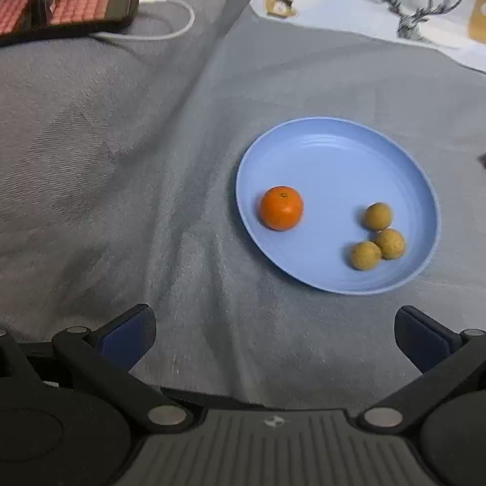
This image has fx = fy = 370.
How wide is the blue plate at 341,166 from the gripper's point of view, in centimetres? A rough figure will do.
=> 20 cm
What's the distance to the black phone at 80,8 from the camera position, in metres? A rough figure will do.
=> 0.21 m
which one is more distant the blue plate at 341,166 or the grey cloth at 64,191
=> The blue plate
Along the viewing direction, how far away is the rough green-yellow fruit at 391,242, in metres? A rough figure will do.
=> 0.32 m
